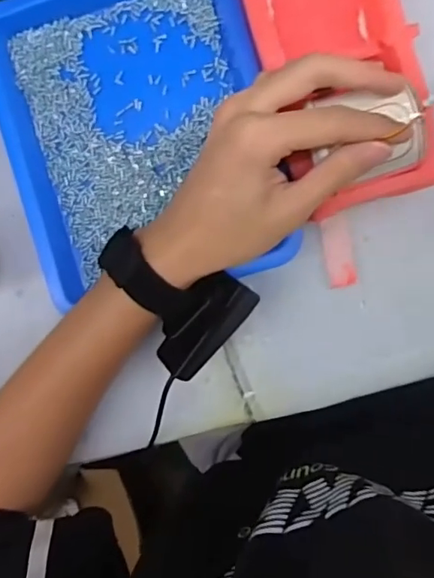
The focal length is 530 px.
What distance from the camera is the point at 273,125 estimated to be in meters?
0.251

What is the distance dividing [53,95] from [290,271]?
0.207 m

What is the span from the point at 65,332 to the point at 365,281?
0.203 metres

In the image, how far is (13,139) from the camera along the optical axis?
353 mm

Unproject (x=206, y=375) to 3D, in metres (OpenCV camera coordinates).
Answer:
(-0.008, 0.062, 0.382)

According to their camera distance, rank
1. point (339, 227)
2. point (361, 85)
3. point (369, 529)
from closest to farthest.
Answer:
1. point (361, 85)
2. point (369, 529)
3. point (339, 227)

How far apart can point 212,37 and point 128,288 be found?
18.7cm

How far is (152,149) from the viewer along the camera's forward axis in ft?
1.201

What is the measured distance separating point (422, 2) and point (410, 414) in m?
0.349

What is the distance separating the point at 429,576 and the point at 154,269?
0.209 metres

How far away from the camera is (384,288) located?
0.370 metres

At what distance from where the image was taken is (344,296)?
0.371m

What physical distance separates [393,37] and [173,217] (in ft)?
0.555

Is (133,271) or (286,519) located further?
(286,519)

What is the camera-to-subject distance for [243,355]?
37.8 centimetres

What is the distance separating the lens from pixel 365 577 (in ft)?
0.893

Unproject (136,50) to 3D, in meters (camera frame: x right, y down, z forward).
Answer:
(-0.056, -0.165, 0.363)

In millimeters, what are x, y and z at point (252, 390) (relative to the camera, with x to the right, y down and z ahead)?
(25, 72, 379)

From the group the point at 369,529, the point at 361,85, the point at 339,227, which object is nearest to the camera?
the point at 361,85

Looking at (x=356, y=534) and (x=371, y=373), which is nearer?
(x=356, y=534)

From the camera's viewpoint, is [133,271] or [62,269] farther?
[62,269]

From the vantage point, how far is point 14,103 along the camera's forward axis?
359mm

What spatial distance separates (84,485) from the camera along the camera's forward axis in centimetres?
98.4
